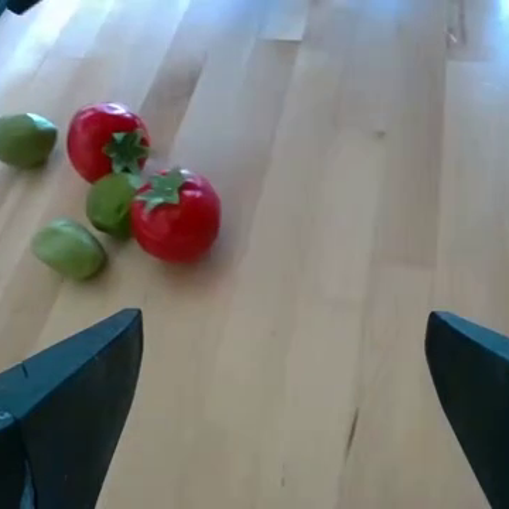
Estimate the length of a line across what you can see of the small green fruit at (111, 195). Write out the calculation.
True size ≈ 4.5 cm
Edges: (105, 232), (115, 175)
Size in the image = √((115 - 105)² + (232 - 175)²) = 58 px
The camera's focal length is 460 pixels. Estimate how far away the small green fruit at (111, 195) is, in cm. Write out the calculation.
Distance from the camera = focal length × true size / size in the image = 460 × 4.5 / 58 = 35.7 cm
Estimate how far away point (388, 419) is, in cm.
29.0
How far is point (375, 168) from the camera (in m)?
0.38
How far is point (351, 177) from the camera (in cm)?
37.9
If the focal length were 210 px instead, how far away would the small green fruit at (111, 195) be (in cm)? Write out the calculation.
Distance from the camera = focal length × true size / size in the image = 210 × 4.5 / 58 = 16.3 cm
